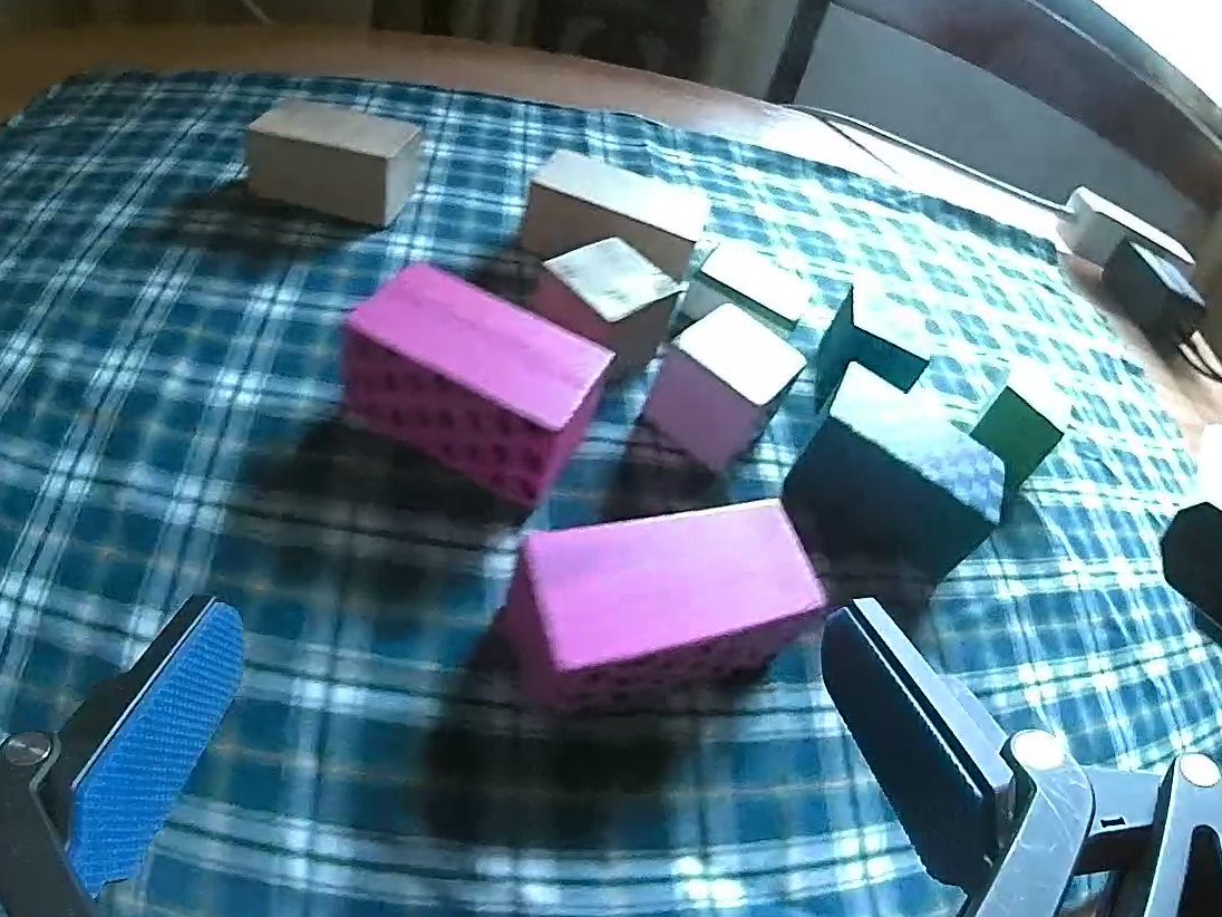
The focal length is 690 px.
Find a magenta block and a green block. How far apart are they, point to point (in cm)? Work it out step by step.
Magenta block: pixel (451, 369), depth ≈ 15.5 cm
Green block: pixel (1020, 424), depth ≈ 19.7 cm
Gap across the image ≈ 19.2 cm
Depth gap = 19.7 − 15.5 = 4.2 cm
Total distance = √(gap across the image² + depth gap²) = √(19.2² + 4.2²) = 19.7 cm
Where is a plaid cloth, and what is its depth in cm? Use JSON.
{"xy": [67, 414], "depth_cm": 16.0}
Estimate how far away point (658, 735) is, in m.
0.13
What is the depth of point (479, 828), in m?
0.11
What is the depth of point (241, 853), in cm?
10.1
